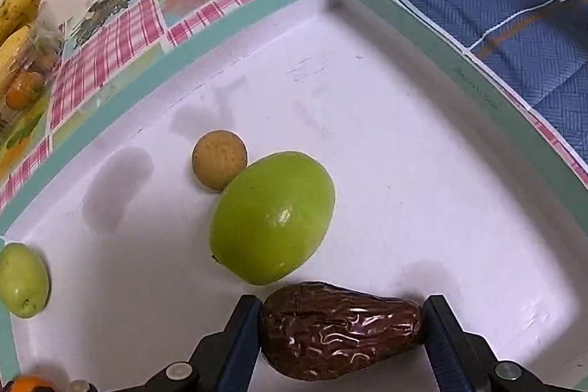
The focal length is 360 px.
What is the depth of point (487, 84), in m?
0.13
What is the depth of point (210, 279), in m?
0.15
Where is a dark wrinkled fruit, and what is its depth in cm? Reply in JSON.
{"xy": [319, 330], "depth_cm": 10.1}
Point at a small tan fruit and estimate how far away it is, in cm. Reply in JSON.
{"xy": [220, 155], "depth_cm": 14.4}
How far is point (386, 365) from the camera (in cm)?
12.3
